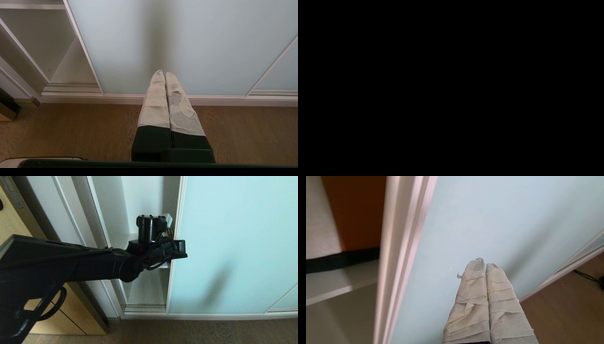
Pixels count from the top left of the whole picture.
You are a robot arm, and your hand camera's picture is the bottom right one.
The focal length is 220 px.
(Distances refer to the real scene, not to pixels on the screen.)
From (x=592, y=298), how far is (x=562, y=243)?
1004mm

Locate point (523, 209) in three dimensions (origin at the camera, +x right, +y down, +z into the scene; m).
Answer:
(0.098, -0.072, 0.326)

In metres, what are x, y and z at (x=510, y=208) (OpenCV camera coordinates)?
(0.074, -0.069, 0.302)

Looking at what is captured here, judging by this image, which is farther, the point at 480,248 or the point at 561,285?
the point at 561,285

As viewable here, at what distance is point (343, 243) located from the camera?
307 mm

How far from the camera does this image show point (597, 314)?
1.343 meters

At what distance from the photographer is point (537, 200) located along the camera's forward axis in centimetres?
32.9

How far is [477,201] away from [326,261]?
215 mm

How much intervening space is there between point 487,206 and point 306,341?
758 mm

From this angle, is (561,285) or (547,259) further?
(561,285)

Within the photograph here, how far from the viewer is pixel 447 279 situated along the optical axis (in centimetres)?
36.5

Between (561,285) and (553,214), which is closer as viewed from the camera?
(553,214)

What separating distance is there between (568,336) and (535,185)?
3.796 feet

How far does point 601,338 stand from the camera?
1.251 metres

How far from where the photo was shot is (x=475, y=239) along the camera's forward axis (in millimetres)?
311

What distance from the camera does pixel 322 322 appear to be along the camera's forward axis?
0.764 m

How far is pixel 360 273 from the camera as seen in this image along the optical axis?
0.387 metres
